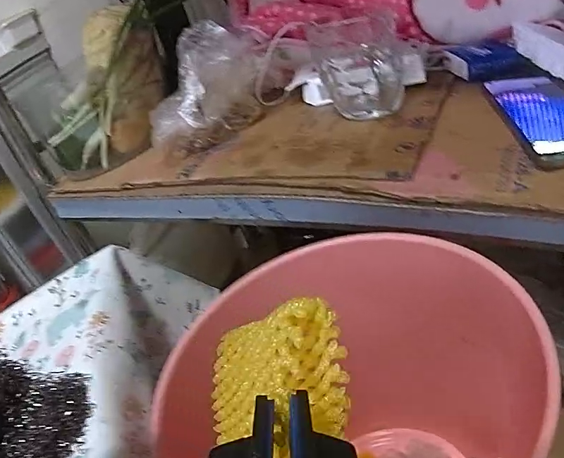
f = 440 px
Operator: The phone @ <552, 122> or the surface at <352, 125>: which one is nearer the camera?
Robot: phone @ <552, 122>
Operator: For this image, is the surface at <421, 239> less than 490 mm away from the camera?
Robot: yes
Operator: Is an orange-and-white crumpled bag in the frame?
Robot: no
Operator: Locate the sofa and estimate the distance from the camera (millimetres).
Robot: no sofa in view
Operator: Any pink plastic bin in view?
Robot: yes
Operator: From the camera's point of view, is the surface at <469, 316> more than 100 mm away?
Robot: yes
